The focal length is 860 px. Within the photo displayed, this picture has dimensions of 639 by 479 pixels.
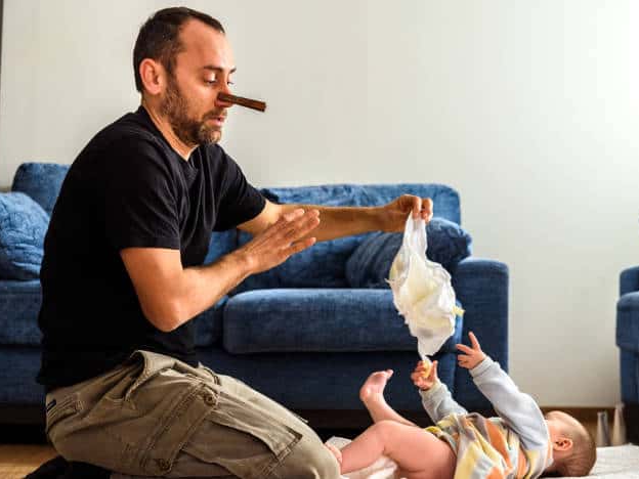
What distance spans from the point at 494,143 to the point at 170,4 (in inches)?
67.0

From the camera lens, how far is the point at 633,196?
401 centimetres

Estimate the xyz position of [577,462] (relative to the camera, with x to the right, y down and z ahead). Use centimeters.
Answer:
(68, 59, 225)

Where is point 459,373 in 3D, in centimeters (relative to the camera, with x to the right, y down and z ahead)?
(48, 46, 295)

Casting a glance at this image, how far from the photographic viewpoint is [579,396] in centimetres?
394

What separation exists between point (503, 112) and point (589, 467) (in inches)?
85.2

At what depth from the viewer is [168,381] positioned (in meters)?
1.57

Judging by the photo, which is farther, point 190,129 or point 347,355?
point 347,355

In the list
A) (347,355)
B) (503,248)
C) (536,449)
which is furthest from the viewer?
(503,248)

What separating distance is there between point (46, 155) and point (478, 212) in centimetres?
208

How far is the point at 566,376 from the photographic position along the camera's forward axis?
13.0ft

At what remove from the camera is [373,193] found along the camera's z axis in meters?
3.70

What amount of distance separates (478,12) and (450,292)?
232cm

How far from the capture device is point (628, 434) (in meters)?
2.98

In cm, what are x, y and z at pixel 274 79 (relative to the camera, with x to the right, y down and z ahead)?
(-21, -77, 412)

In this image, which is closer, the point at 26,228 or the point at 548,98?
the point at 26,228

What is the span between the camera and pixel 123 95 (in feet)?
13.6

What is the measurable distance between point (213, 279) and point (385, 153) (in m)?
2.57

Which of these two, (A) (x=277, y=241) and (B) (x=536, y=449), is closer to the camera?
(A) (x=277, y=241)

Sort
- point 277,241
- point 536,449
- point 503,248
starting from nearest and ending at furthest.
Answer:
1. point 277,241
2. point 536,449
3. point 503,248

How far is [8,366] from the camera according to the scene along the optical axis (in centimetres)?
297

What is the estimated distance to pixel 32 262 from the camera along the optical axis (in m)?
3.10

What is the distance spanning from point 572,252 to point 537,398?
2.30 feet
